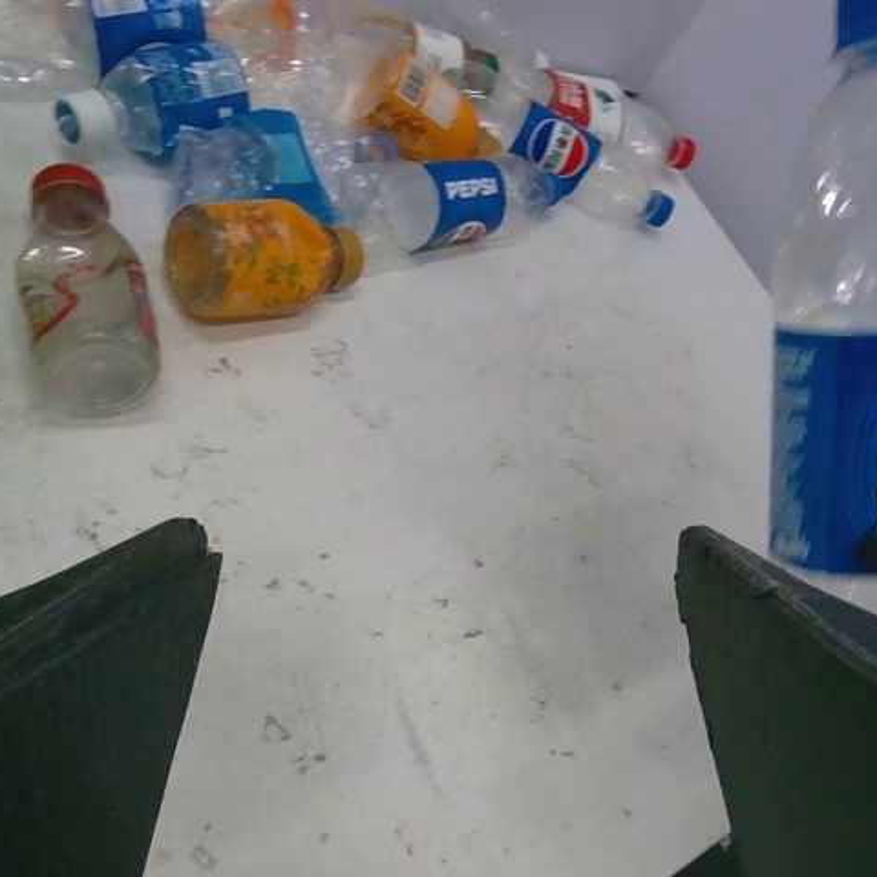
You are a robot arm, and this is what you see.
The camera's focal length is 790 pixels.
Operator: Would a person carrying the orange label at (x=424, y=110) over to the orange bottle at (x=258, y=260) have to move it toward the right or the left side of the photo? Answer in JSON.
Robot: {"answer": "left"}
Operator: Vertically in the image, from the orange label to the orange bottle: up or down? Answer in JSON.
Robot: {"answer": "down"}
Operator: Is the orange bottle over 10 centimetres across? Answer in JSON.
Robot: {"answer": false}
